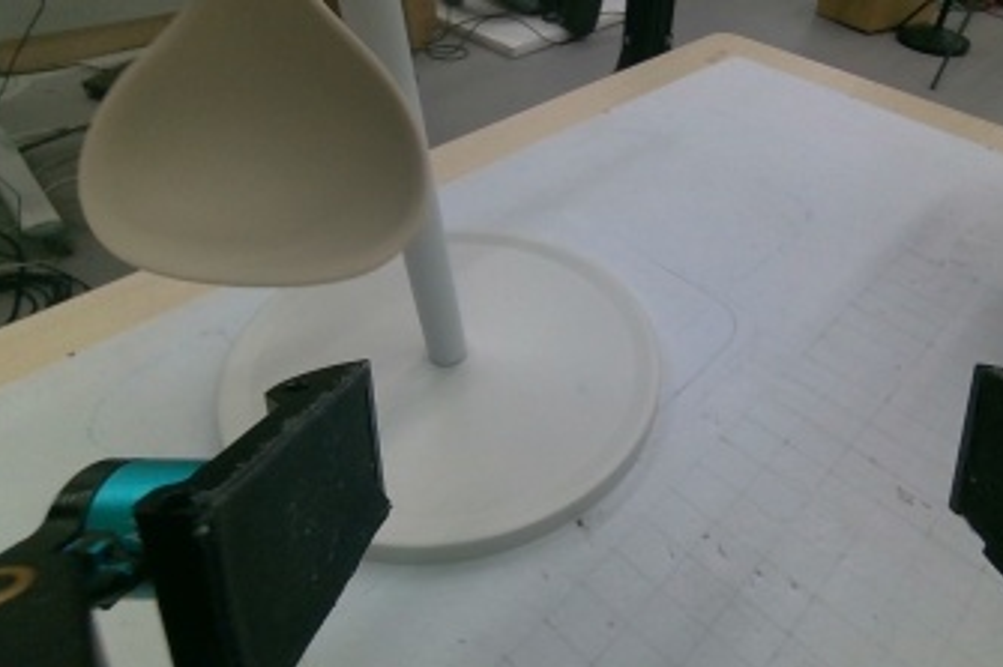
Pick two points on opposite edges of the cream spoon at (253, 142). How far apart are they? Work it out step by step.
Actual size ≈ 8.7 cm
Edges: (85, 142), (420, 142)
Size in pixels = 420 − 85 = 335 px
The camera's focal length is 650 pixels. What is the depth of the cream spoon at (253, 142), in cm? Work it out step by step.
Depth = focal length × actual size / size in pixels = 650 × 8.7 / 335 = 16.9 cm
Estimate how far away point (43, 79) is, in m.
1.850
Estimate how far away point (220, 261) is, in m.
0.167
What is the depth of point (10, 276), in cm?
126.0
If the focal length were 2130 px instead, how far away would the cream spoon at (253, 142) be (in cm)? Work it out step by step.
Depth = focal length × actual size / size in pixels = 2130 × 8.7 / 335 = 55.3 cm
